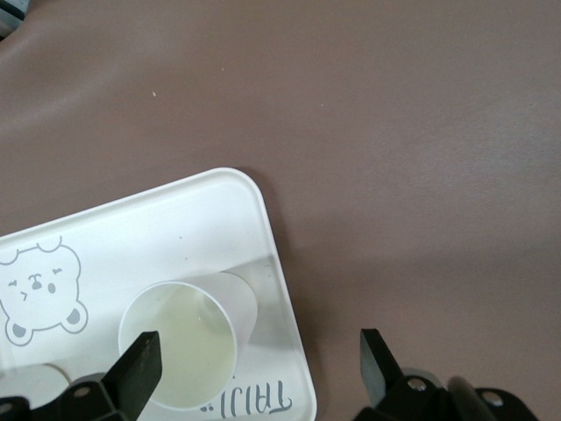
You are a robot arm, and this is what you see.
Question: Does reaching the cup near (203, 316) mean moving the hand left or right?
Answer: left

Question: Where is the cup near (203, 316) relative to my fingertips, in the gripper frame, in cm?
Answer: 5.4 to the left, 4.1 down, 11.6 forward

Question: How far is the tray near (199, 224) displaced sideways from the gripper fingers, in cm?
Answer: 5.7 to the left

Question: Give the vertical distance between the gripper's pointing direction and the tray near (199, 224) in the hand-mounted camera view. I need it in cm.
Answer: 3.6 up

